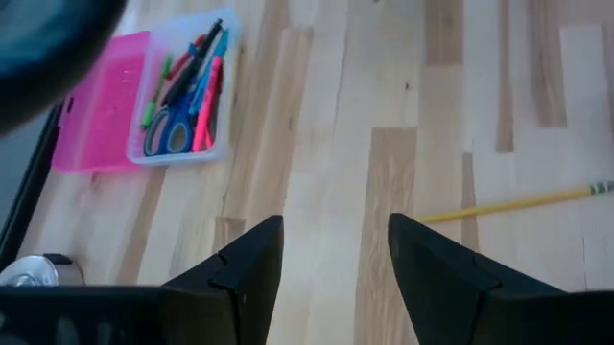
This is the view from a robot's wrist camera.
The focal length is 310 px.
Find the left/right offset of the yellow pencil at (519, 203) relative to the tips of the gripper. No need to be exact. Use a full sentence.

Lining my fingers up with the yellow pencil at (519, 203) takes a sideways move of 18 centimetres to the right.

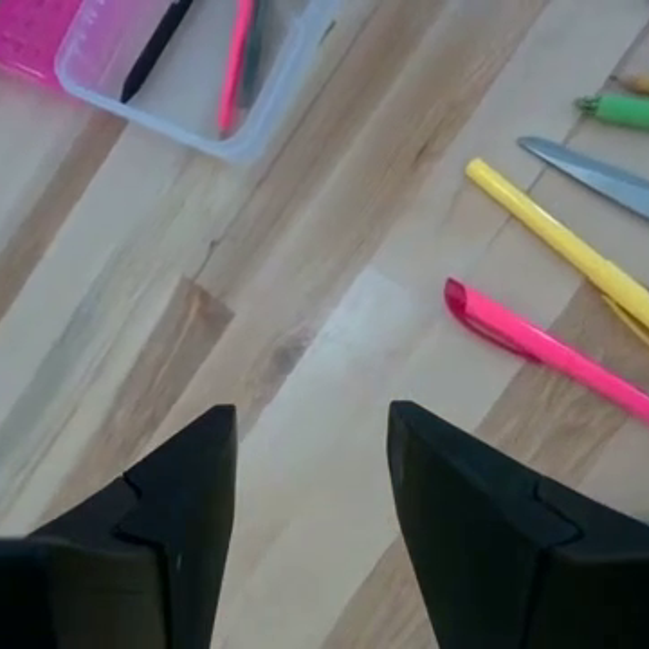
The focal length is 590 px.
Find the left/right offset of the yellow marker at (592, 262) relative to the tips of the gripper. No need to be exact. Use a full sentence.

Lining my fingers up with the yellow marker at (592, 262) takes a sideways move of 13 centimetres to the right.

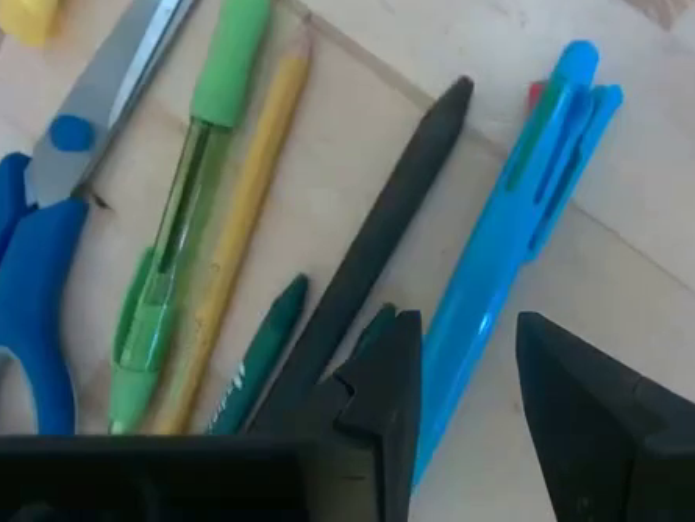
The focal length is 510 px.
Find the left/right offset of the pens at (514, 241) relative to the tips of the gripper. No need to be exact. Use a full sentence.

Lining my fingers up with the pens at (514, 241) takes a sideways move of 1 centimetre to the right.

